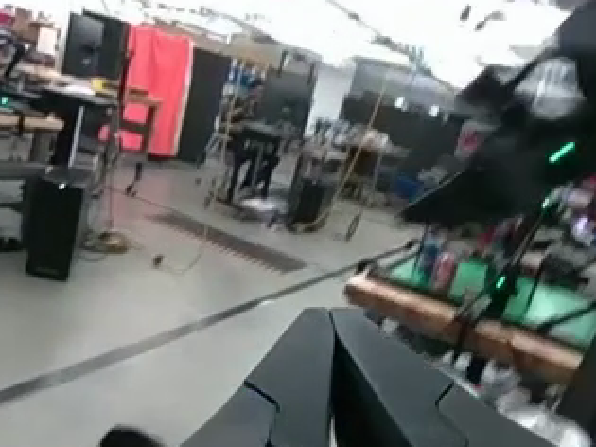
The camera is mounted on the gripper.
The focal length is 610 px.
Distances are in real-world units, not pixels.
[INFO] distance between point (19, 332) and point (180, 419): 91.5 cm.
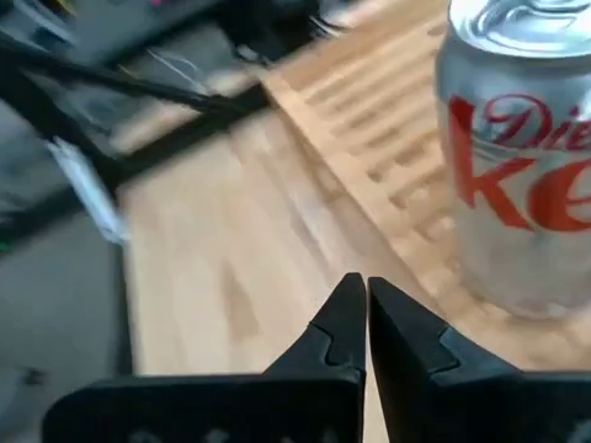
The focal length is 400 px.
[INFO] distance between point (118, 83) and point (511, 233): 56.5 cm.
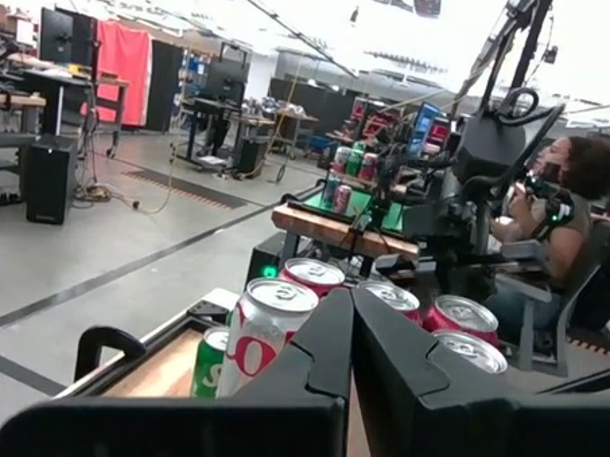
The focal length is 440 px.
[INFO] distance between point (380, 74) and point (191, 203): 273.8 cm.
